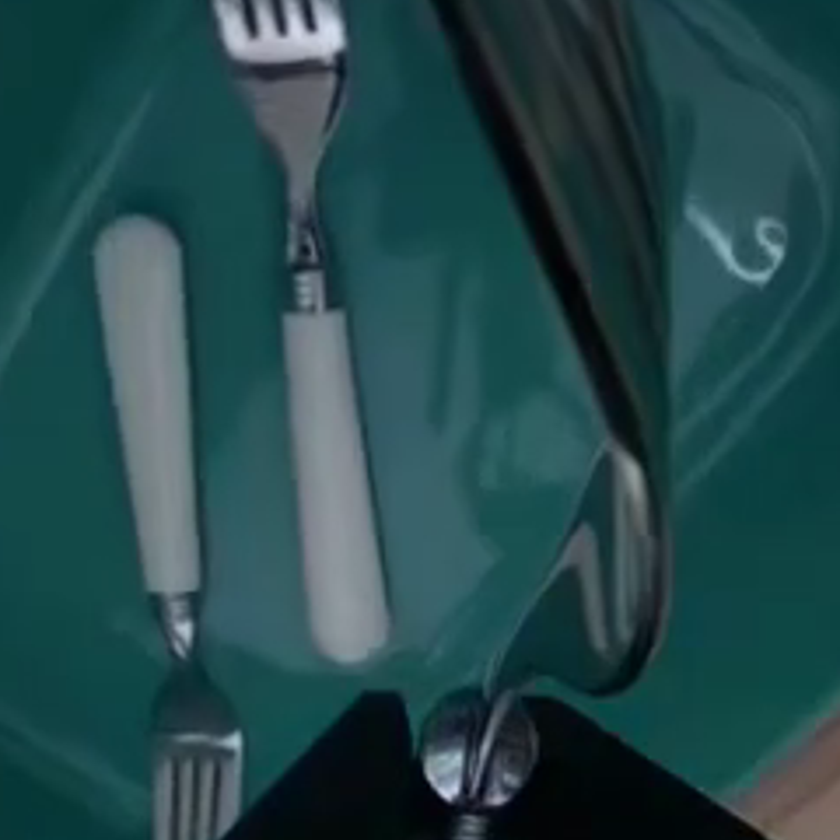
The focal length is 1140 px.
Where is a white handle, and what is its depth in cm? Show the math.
Pixel: (348, 607)
Endpoints: (311, 317), (354, 661)
Span in pixels = sqrt((354 - 311)^2 + (661 - 317)^2) = 347 px
True span: about 8.2 cm
Distance from the camera = focal length * true span / span in pixels = 1140 * 8.2 / 347 = 26.9 cm
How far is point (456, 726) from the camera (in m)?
0.096
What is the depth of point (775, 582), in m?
0.216
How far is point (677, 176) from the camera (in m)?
0.223
